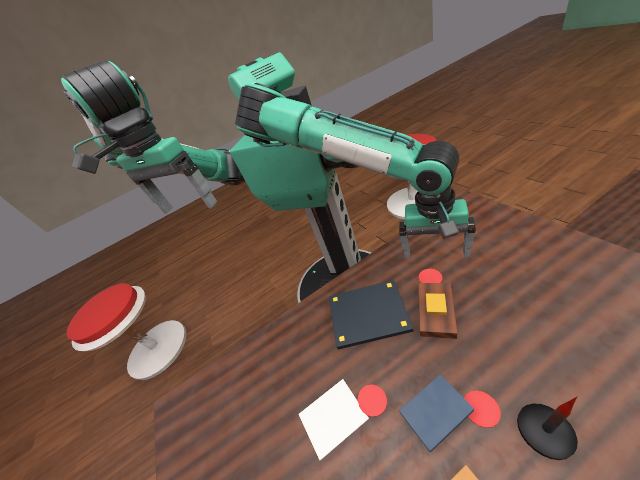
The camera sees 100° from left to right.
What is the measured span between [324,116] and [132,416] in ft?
6.950

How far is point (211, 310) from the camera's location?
2.124 m

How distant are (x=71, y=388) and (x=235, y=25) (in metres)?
5.490

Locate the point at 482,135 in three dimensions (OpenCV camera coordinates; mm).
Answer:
(1713, -1102, 2825)

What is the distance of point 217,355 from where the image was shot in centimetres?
180.1

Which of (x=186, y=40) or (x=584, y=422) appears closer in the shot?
(x=584, y=422)

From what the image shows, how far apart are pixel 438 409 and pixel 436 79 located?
17.305 ft

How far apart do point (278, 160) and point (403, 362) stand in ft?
2.382

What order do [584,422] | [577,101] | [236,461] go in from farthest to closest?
[577,101]
[236,461]
[584,422]

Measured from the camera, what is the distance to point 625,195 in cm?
171.6

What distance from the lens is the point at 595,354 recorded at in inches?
23.26

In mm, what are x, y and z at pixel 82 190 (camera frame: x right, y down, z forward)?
(-4110, -857, 4637)

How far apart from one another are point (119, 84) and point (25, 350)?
339.4 centimetres

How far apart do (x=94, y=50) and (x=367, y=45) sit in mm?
5022

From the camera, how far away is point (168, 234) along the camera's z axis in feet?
10.765

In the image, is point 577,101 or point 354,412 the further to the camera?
point 577,101

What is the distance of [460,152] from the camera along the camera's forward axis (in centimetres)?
271.4

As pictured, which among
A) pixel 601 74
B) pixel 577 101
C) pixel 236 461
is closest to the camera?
pixel 236 461

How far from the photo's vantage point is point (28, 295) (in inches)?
125.86

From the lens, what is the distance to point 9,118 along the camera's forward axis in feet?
12.634

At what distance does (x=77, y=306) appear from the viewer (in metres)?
2.721

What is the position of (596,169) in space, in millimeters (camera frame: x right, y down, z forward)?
(2079, -530, 2015)
